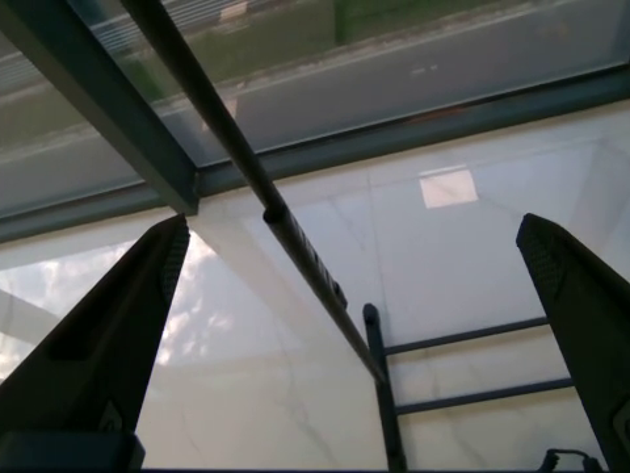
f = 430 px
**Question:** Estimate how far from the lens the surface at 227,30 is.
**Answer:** Relative to the camera, the surface at 227,30 sits at a depth of 110.6cm.

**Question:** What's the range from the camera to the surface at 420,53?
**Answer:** In this image, the depth of the surface at 420,53 is roughly 119.1cm.

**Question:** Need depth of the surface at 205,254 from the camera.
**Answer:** The surface at 205,254 sits 135.9cm from the camera.

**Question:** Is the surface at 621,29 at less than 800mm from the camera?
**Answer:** No

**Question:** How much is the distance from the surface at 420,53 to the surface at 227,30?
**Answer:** The segment joining the surface at 420,53 and the surface at 227,30 has a length of 52.7cm.

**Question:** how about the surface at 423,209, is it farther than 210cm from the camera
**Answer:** No

